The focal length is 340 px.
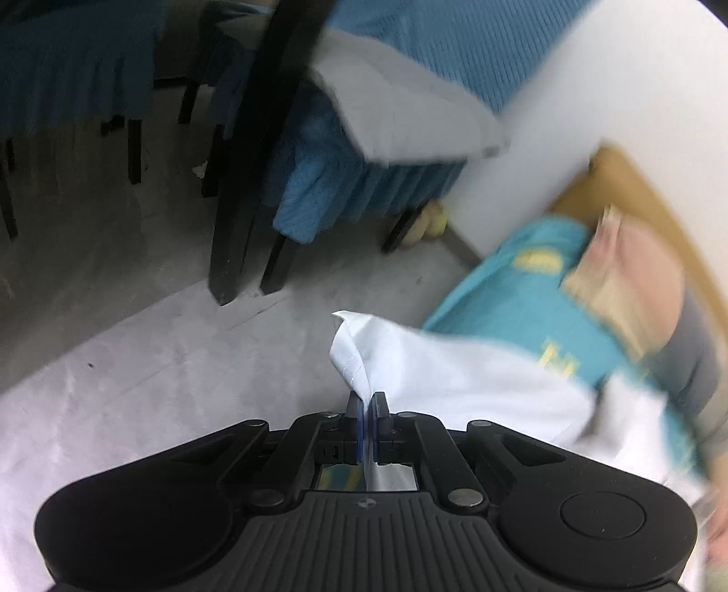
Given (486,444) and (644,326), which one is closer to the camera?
(486,444)

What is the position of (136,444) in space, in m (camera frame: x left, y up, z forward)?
(0.355, -0.196, 0.408)

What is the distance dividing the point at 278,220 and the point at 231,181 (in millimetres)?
104

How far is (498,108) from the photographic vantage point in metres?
0.536

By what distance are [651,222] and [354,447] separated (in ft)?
2.371

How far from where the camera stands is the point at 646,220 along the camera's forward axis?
48.1 cm

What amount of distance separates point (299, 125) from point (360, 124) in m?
0.111

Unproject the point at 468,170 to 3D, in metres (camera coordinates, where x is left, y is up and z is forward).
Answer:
(-0.280, 0.403, 0.849)

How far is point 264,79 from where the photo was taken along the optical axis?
297mm

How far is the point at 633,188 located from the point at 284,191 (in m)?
0.660

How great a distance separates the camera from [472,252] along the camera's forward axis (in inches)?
37.18

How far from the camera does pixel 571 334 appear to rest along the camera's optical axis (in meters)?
0.286

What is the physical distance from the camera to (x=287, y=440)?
0.282ft

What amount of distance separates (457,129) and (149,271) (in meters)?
0.606

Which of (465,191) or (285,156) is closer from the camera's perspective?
(285,156)

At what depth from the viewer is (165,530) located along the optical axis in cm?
4.4

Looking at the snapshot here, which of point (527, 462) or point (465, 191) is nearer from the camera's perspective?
point (527, 462)

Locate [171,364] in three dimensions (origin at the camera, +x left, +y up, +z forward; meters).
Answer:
(0.330, -0.079, 0.503)

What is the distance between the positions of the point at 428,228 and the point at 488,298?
25.49 inches

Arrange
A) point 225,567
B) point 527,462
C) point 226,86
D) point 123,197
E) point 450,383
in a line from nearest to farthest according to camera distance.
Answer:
point 225,567, point 527,462, point 450,383, point 226,86, point 123,197

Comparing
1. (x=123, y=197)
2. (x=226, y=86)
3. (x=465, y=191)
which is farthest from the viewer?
(x=465, y=191)

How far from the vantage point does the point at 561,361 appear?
0.255 metres

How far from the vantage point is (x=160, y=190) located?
673 mm
